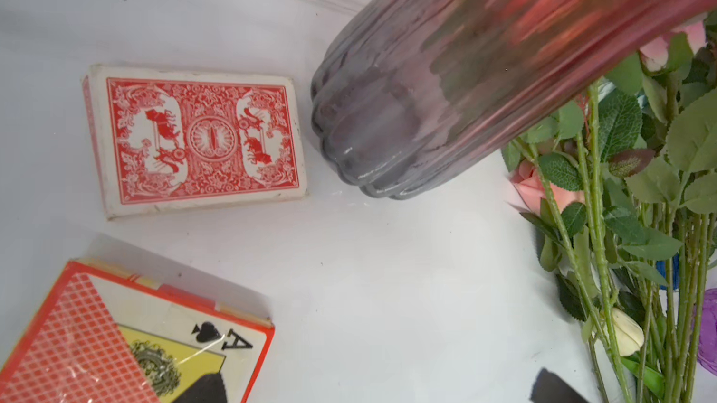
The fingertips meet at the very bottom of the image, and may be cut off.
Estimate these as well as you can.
For a straight-on approach to the vase at <506, 19>, what lateral and vertical repositioning does the gripper need first? I need it in centimetres.
Answer: right: 4.2 and up: 9.4
Tell me how much farther the gripper must advance to line up with the vase at <506, 19>. I need it in centimetres.
Answer: 6.0
